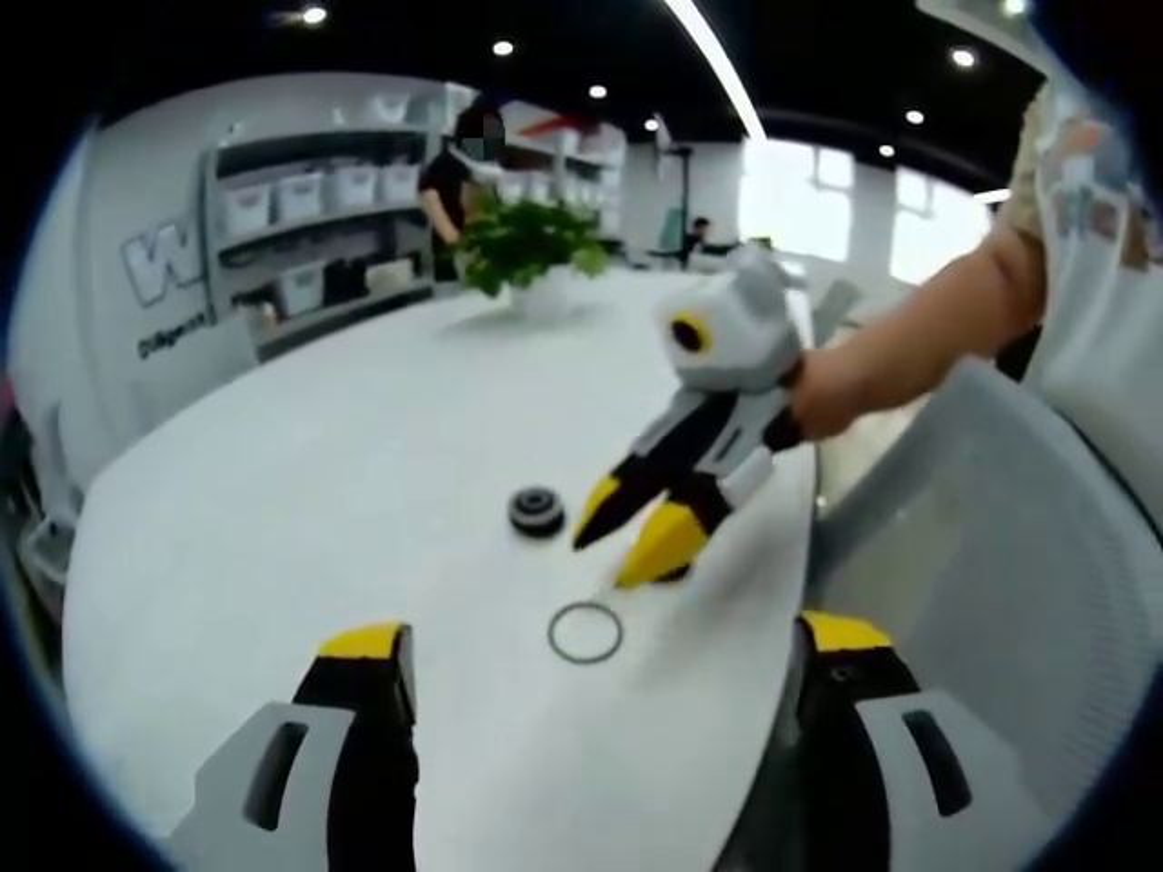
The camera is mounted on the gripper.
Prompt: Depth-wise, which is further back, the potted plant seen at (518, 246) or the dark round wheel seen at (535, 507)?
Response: The potted plant is further.

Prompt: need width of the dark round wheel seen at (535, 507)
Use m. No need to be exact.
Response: Roughly 0.04 m.

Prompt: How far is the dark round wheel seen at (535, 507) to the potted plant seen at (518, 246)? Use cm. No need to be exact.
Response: 63 cm or so.

